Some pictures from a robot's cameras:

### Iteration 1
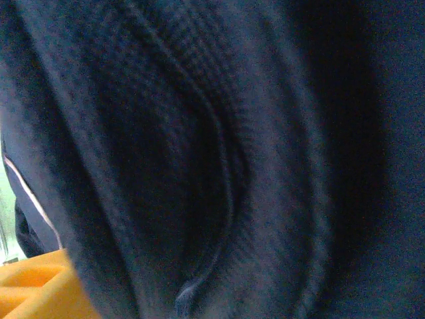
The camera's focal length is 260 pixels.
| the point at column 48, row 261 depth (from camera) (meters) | 0.074 |

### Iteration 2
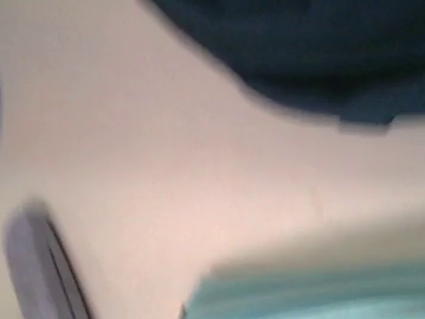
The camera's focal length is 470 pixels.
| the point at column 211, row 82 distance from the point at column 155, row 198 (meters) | 0.098 |
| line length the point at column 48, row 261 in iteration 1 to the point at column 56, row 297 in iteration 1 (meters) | 0.017 |

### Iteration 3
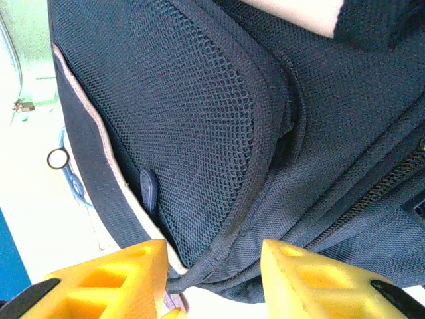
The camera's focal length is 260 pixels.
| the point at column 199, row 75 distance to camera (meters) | 0.113 |
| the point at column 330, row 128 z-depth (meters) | 0.112 |

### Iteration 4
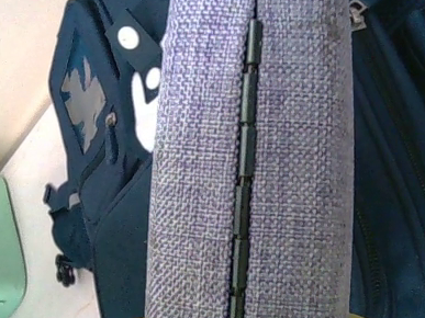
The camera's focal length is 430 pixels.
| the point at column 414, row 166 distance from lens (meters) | 0.177 |
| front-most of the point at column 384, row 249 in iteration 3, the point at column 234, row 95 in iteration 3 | point at column 234, row 95 in iteration 3 |

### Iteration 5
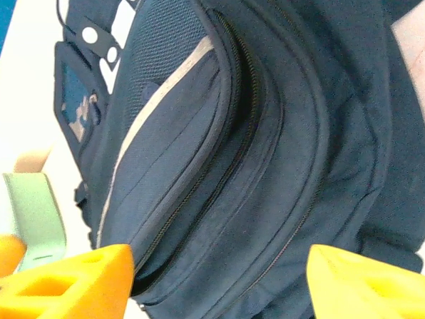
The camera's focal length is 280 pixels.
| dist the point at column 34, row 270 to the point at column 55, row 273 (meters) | 0.006 |

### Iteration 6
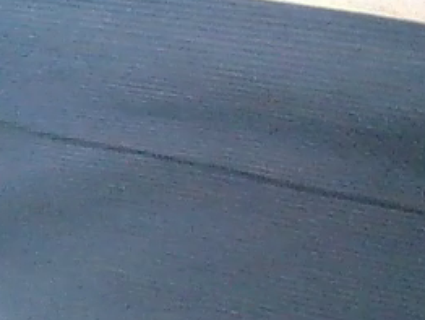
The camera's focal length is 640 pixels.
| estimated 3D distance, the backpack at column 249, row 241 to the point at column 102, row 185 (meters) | 0.023 |
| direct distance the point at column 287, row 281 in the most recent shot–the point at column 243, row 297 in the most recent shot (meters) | 0.006 |
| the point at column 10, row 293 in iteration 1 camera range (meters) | 0.060 |
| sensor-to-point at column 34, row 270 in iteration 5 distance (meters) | 0.074 |
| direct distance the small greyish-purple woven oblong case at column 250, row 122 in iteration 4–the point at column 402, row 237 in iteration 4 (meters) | 0.128 |
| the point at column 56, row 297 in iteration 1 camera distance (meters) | 0.060 |
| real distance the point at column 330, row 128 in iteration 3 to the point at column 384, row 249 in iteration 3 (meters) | 0.071 |
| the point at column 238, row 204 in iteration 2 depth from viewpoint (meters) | 0.307 |
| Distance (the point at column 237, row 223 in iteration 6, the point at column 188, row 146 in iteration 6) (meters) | 0.013 |
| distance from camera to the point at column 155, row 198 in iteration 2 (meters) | 0.352 |
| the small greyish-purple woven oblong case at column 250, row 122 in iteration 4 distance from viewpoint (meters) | 0.066 |
